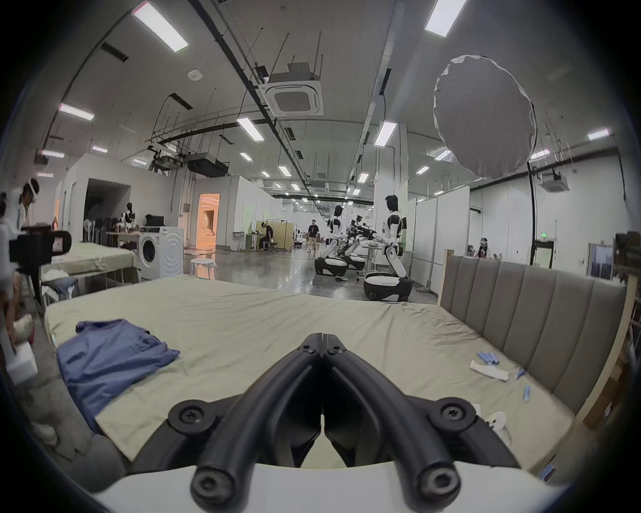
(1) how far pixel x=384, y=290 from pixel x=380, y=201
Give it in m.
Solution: 4.44 m
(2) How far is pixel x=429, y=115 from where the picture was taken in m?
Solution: 4.34 m
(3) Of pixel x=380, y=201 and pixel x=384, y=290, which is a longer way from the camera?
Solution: pixel x=380, y=201
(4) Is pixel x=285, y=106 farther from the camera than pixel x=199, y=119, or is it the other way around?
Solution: pixel x=199, y=119
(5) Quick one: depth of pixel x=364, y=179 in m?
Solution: 7.45 m
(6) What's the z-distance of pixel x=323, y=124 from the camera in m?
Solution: 6.11 m
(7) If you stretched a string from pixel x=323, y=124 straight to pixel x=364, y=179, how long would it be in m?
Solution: 2.81 m
